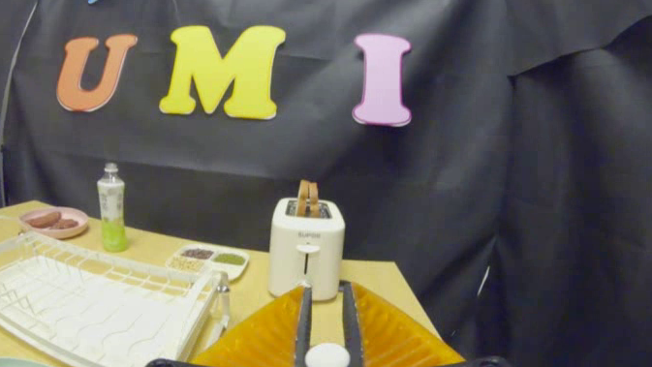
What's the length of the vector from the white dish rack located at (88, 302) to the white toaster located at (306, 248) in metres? Straight-line distance, the white dish rack located at (88, 302) to the white toaster located at (306, 248): 0.369 metres.
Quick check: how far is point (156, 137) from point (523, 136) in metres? Point (156, 137) and point (523, 136) sit about 1.061 metres from each other.
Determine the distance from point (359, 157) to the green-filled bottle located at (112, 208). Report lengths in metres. In the real scene, point (359, 157) and the green-filled bottle located at (112, 208) are separated by 0.642 metres, point to point.
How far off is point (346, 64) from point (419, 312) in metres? Going straight from point (419, 312) to point (346, 64) covers 0.737 metres.
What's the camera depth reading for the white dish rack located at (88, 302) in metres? The distance from the camera to the white dish rack located at (88, 302) comes out to 0.327 metres.
